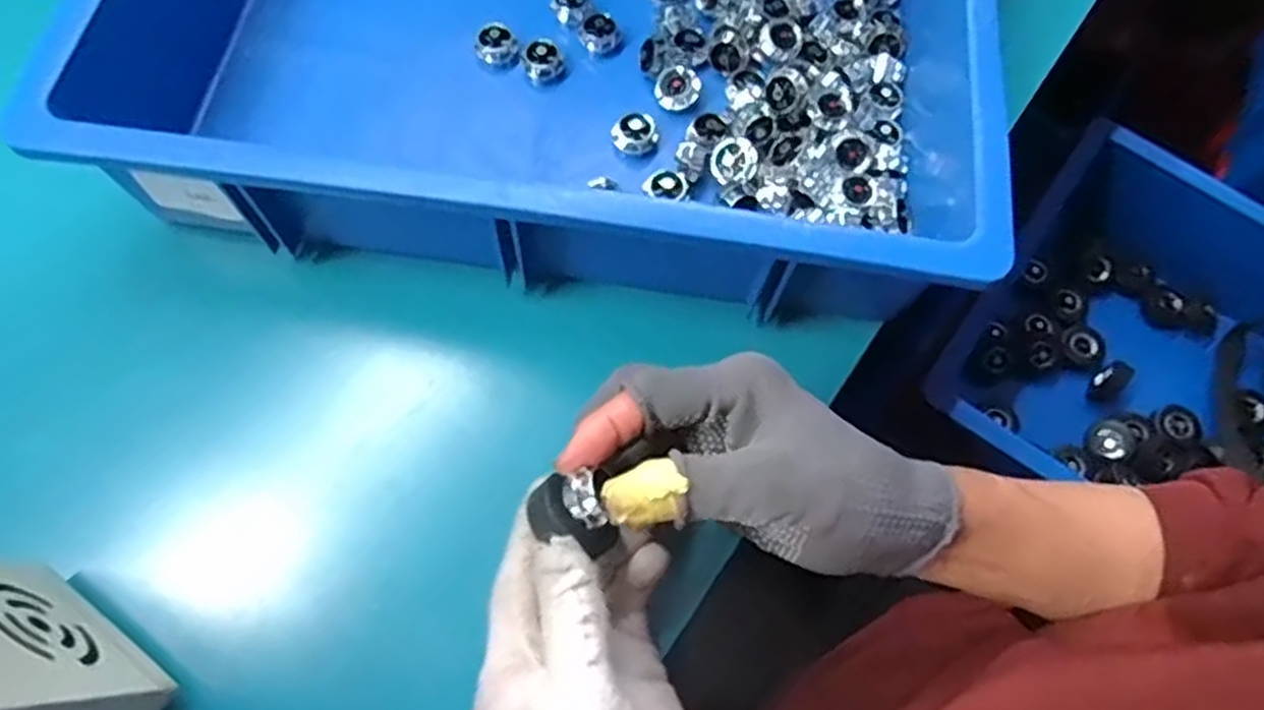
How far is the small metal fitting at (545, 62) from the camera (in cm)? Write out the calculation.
Edges: (541, 38), (541, 85)
Actual size ~ 2.8 cm
Size in the image = 85 - 38 = 47 px
Focal length ~ 780 px
Distance from the camera = focal length * actual size / size in the image = 780 * 2.8 / 47 = 46.5 cm
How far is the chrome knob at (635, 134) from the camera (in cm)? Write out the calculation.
Edges: (610, 134), (659, 134)
Actual size ~ 2.8 cm
Size in the image = 659 - 610 = 49 px
Distance from the camera = focal length * actual size / size in the image = 780 * 2.8 / 49 = 44.6 cm
